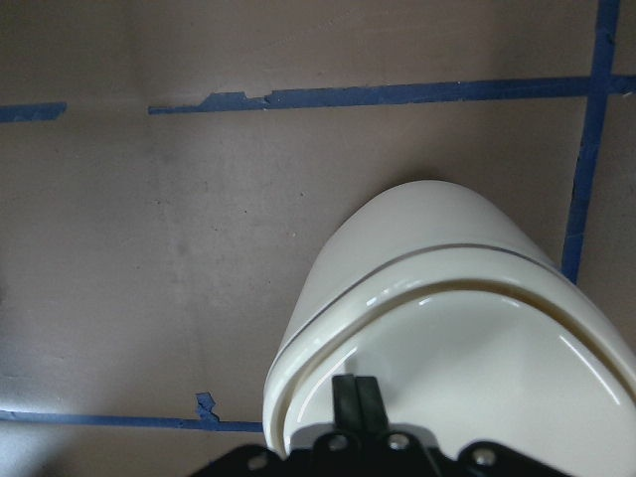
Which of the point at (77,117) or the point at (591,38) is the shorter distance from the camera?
The point at (591,38)
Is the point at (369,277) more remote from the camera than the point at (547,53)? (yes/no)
No
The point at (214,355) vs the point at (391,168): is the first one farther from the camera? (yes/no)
Yes
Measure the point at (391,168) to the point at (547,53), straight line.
Approx. 3.9 inches
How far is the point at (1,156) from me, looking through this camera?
Approx. 11.7 inches
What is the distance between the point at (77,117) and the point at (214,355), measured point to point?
Approx. 7.1 inches
